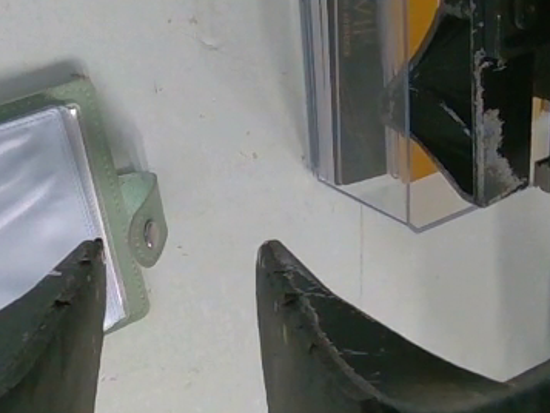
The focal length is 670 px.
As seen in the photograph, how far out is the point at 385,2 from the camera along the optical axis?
0.890 feet

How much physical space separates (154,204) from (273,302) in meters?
0.153

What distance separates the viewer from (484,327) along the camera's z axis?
412mm

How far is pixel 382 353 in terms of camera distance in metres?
0.089

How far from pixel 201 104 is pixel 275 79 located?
0.117 feet

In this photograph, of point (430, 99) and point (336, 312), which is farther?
point (430, 99)

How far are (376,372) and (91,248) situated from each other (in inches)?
3.03

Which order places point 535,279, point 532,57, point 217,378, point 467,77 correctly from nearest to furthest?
1. point 532,57
2. point 467,77
3. point 217,378
4. point 535,279

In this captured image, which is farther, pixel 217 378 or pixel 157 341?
pixel 217 378

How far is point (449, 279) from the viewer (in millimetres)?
382

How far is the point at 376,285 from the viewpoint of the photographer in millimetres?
353

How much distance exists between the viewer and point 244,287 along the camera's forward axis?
1.006ft

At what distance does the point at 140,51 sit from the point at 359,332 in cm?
17.9

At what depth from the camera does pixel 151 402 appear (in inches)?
11.74

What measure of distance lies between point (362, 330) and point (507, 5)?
12.7 centimetres

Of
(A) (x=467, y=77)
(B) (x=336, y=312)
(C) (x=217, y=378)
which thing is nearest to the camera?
(B) (x=336, y=312)

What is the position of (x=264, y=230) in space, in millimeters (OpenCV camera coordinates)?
(-6, 11, 303)

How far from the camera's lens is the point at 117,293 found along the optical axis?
0.266m

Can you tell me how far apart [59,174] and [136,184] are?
34mm

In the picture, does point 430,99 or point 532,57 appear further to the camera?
point 430,99

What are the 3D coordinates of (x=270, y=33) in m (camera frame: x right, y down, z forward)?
(-0.003, -0.072, 0.274)

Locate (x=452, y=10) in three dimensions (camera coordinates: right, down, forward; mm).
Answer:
(54, -61, 213)

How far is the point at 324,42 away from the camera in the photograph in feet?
0.910
